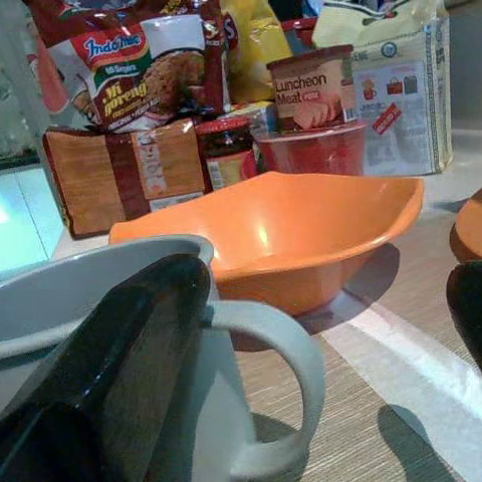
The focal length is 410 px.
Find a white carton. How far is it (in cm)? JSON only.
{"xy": [404, 99], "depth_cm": 48.2}
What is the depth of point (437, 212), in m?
0.382
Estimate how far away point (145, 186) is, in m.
0.468
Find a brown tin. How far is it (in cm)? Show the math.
Position in the image: (310, 87)
Edges: (276, 96), (352, 83)
Size in pixels = √((352 − 276)² + (96 − 83)²) = 77 px
Real size ≈ 8.6 cm
Distance from the camera = focal length × real size / size in pixels = 410 × 8.6 / 77 = 45.8 cm
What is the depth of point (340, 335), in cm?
22.1
